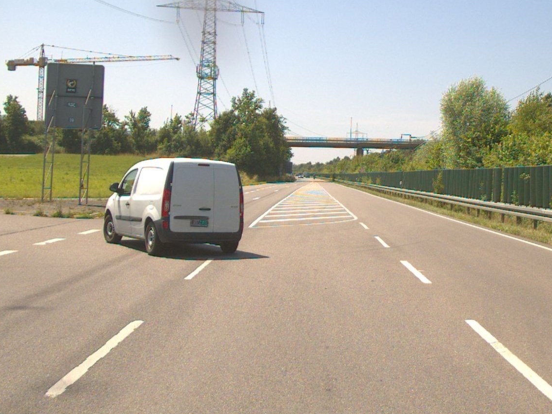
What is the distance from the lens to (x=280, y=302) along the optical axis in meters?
9.64

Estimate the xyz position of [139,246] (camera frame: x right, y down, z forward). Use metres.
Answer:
(-2.85, 0.78, 16.94)

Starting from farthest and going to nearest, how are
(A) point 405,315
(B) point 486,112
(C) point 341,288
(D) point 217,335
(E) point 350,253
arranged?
(B) point 486,112 → (E) point 350,253 → (C) point 341,288 → (A) point 405,315 → (D) point 217,335

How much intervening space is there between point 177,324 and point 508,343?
334cm

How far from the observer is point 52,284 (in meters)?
11.2

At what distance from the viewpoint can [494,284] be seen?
1132cm

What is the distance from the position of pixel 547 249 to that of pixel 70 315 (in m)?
11.6

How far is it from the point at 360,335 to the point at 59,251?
30.4 ft

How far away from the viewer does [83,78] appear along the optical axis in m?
32.7

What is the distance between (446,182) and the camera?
38734 millimetres

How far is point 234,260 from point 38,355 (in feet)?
25.0

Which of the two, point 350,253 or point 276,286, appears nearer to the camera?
point 276,286

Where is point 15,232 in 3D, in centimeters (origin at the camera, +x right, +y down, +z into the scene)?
(-613, 57, 1932)

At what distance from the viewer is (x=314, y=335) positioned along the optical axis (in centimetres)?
764

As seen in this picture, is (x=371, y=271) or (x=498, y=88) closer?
(x=371, y=271)

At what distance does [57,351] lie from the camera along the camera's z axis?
697 centimetres

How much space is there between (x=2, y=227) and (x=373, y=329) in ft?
49.9

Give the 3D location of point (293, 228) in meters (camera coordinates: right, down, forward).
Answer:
(0.52, 0.59, 22.68)

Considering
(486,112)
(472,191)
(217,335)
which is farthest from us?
(486,112)

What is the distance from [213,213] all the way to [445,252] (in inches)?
196

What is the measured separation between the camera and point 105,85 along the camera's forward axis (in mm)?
32764

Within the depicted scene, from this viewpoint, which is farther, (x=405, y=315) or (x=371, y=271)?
(x=371, y=271)

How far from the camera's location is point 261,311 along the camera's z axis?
8.94m
